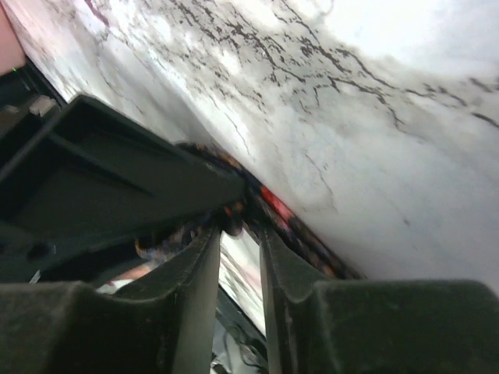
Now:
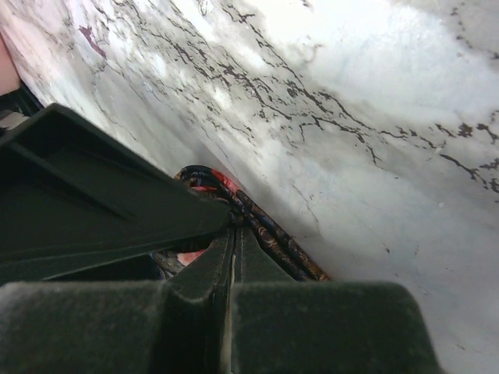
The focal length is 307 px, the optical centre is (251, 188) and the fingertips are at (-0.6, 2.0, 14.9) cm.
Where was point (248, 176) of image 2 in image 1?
[258, 146]
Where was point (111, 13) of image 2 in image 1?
out of view
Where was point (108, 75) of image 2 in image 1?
[112, 44]
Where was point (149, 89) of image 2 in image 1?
[154, 57]
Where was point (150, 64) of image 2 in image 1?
[154, 28]
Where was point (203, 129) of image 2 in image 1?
[211, 98]
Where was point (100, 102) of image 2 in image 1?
[105, 74]
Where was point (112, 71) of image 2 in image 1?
[116, 39]
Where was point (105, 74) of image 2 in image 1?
[109, 43]
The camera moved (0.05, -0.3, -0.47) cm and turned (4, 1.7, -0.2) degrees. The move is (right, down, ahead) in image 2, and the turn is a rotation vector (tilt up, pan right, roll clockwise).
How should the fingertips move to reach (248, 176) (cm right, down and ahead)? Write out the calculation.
In image 1: (258, 146)
Lens distortion: small
Corrected for the turn = (258, 146) rotated by (-4, -1.7, 0.2) degrees = (249, 168)
Parallax in y = 168 - 176 = -8 px, too small to triangulate
Depth by eye: about 12.9 cm
Right of the camera = (x - centre x) * depth / focal length = (248 - 251) * 12.9 / 307 = -0.1 cm
Down from the camera = (y - centre y) * depth / focal length = (176 - 188) * 12.9 / 307 = -0.5 cm
Offset = (right, down, depth) - fingertips = (-0.1, -0.5, 12.9) - (-0.6, 2.0, 14.9) = (0.5, -2.5, -2.0) cm
Would the fingertips close on that exact spot? no
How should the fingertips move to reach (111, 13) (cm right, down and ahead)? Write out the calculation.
In image 1: out of view, so can't triangulate
Depth by eye: about 14.2 cm
Right of the camera: about -6.6 cm
Down from the camera: about -8.2 cm
Offset = (right, down, depth) - fingertips = (-6.6, -8.2, 14.2) - (-0.6, 2.0, 14.9) = (-6.0, -10.2, -0.7) cm
Would the fingertips close on that exact spot? no
